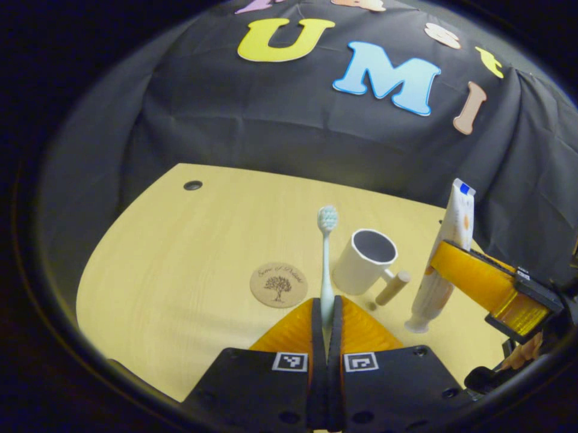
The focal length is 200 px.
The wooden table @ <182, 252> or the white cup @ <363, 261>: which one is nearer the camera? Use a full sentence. Looking at the wooden table @ <182, 252> and the white cup @ <363, 261>, the camera sits closer to the white cup.
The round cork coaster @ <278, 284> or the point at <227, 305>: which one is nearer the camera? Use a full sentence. Looking at the round cork coaster @ <278, 284> and the point at <227, 305>, the camera sits closer to the point at <227, 305>.
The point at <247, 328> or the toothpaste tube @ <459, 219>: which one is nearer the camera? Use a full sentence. Looking at the point at <247, 328> and the toothpaste tube @ <459, 219>, the camera sits closer to the toothpaste tube @ <459, 219>.
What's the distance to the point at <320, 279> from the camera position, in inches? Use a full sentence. The range from the camera to the point at <320, 279> is 12.5 in.
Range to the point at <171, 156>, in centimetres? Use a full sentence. The point at <171, 156> has a depth from the camera of 71.6 cm.
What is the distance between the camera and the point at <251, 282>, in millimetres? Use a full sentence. In camera coordinates, the point at <251, 282> has a depth of 289 mm.
